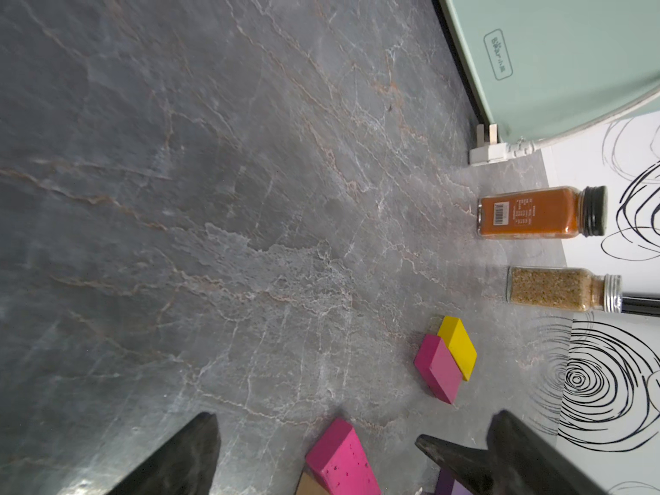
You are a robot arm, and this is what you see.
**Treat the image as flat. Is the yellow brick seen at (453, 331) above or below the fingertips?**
In the image, the yellow brick seen at (453, 331) is above the fingertips.

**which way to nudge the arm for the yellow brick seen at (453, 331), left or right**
Right, no doubt.

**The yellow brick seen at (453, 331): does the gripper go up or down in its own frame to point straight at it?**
The gripper should go down.

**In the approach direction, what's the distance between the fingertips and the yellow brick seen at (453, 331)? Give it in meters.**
It's 0.141 m.

